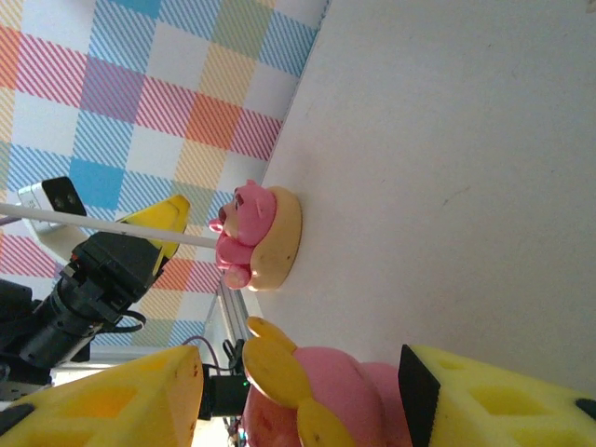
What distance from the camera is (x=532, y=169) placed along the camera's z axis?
92 mm

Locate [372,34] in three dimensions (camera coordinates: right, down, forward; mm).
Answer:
(37, -89, 170)

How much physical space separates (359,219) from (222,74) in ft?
1.921

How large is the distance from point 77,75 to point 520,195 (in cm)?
67.4

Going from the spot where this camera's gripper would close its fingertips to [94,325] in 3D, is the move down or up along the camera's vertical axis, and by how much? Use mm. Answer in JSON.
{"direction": "down", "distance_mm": 59}

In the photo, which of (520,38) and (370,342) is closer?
(520,38)

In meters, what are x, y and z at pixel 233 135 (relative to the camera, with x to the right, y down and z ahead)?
(-0.117, -0.173, 0.710)

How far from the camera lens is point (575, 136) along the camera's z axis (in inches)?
3.34

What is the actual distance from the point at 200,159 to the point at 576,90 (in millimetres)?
680

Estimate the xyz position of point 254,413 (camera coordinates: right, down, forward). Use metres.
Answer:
(-0.009, 0.046, 0.088)

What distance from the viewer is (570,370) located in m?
0.077

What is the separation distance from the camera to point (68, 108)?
59.8 centimetres

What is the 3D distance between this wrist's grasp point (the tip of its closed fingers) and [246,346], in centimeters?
1.5

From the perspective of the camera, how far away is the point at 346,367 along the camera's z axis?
97mm

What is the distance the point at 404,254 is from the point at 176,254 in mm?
731

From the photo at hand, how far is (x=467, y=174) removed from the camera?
0.110m

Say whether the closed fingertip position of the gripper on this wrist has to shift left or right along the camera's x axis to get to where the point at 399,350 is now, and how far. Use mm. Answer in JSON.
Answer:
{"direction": "right", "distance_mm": 34}

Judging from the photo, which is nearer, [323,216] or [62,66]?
[323,216]

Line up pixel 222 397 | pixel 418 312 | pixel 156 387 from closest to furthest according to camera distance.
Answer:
pixel 156 387
pixel 418 312
pixel 222 397

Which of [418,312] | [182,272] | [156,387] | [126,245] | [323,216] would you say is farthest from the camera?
[182,272]

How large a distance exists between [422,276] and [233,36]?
634mm

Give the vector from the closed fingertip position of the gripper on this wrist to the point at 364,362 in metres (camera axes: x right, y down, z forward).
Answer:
(0.023, 0.012, 0.032)

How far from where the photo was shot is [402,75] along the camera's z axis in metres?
0.146

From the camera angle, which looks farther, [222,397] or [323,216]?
[222,397]

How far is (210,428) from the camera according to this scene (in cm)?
73.3

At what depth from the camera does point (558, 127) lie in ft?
0.291

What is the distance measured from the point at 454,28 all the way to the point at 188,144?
0.626 meters
